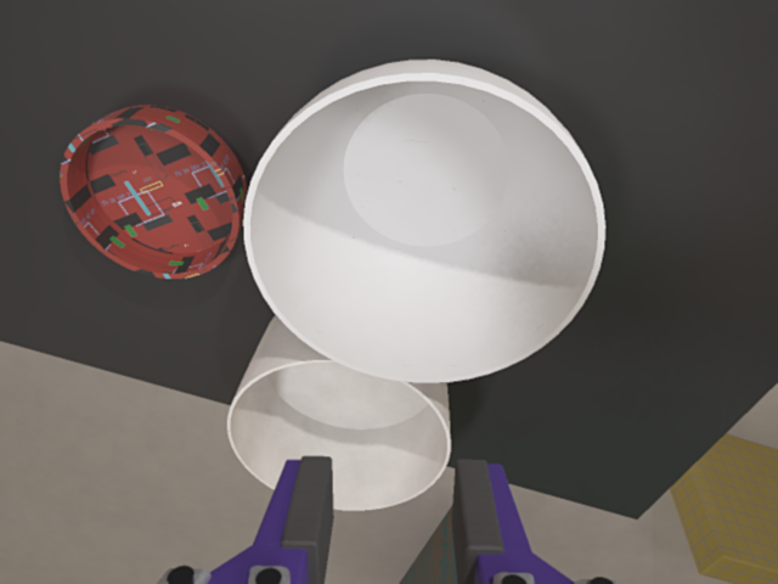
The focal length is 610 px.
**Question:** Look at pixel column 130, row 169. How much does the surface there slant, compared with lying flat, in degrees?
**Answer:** 0

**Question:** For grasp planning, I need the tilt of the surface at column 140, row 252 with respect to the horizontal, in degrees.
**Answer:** 86

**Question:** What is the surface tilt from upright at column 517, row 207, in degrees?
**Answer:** 38

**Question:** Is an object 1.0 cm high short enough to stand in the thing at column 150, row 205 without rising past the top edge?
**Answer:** Yes

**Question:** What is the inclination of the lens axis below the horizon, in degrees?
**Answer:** 54

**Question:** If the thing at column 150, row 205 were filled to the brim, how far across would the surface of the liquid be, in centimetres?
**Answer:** 9.0

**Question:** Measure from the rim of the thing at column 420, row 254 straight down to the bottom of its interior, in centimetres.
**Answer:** 8.0

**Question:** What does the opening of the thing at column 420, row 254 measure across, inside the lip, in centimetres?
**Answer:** 15.3

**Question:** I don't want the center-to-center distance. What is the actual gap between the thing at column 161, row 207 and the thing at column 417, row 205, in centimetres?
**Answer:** 3.2

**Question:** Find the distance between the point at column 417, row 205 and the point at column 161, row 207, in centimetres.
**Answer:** 15.0

